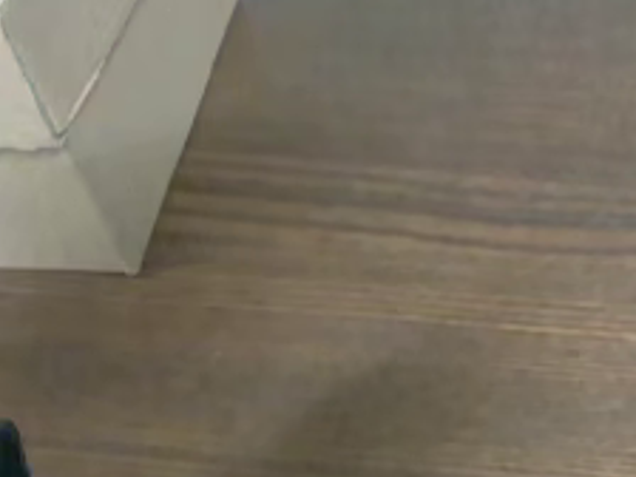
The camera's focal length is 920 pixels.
Camera distance of pixel (61, 347)?
=> 27.4 cm
camera to pixel (481, 384) distance pls
=> 24.4 cm
What's the distance to pixel (469, 123) from the camera position?
=> 30.2 cm
How much farther away does pixel (344, 151) sit than pixel (430, 469)?
=> 7.0 cm
Let me check the distance from pixel (469, 123) to pixel (430, 469).
=> 12.0 cm
